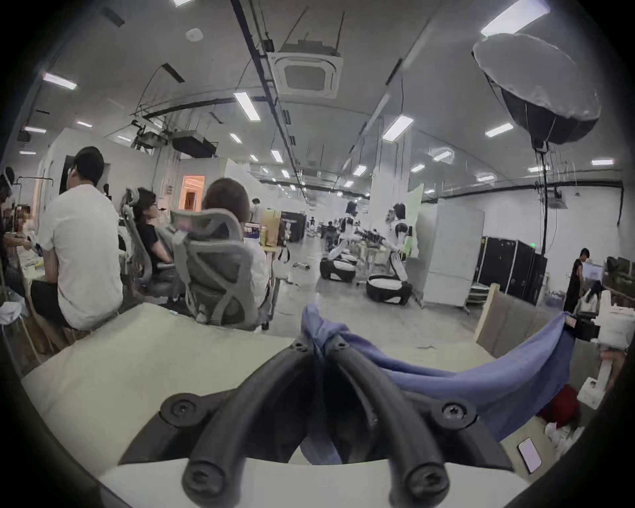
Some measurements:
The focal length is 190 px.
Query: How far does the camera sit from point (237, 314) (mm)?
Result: 839 millimetres.
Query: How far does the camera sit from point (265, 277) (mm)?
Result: 771 millimetres.
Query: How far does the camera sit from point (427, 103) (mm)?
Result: 3441 millimetres.
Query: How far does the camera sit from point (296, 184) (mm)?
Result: 7283 millimetres.
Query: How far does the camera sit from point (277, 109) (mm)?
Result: 3646 millimetres.
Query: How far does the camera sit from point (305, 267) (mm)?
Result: 4112 millimetres.
